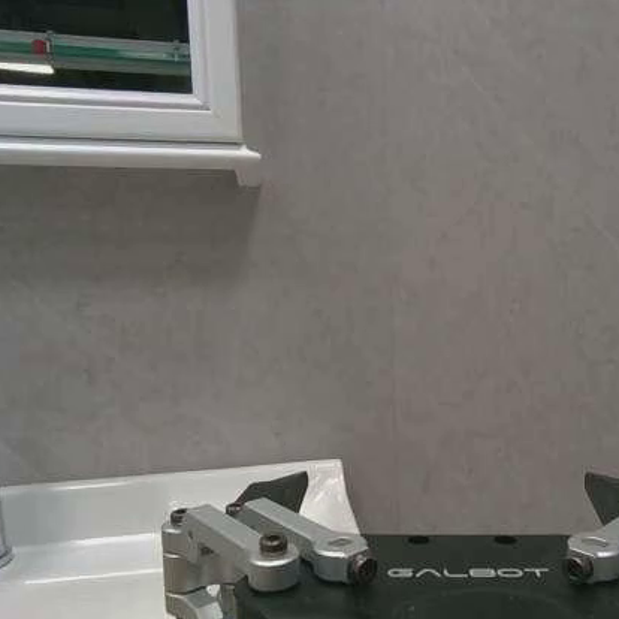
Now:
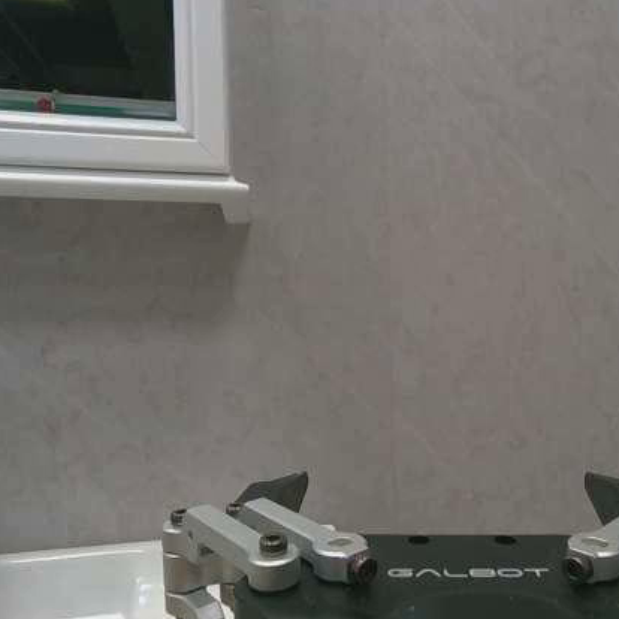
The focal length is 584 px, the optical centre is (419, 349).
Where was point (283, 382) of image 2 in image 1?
[293, 332]
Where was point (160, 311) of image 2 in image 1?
[181, 268]
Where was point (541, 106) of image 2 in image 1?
[534, 70]
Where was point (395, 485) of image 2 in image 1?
[395, 424]
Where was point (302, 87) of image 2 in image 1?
[306, 54]
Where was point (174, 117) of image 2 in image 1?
[188, 85]
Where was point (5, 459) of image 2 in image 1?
[50, 401]
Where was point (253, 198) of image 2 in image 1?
[263, 161]
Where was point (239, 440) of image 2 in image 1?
[255, 384]
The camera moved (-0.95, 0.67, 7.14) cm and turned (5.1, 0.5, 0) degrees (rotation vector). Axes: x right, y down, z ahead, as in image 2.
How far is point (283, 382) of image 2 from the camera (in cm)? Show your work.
Match in image 1: (293, 332)
Lens distortion: small
Without the rotation = (293, 332) rotated by (-5.1, -0.5, 0) degrees = (287, 384)
Parallax in x = 287 - 283 = 4 px, too small to triangulate
Depth ≈ 70.4 cm
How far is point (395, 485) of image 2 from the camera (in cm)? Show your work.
Match in image 1: (395, 424)
Lens distortion: small
Without the rotation = (395, 424) rotated by (-5.1, -0.5, 0) degrees = (389, 478)
Parallax in y = 478 - 485 = -7 px, too small to triangulate
Depth ≈ 73.6 cm
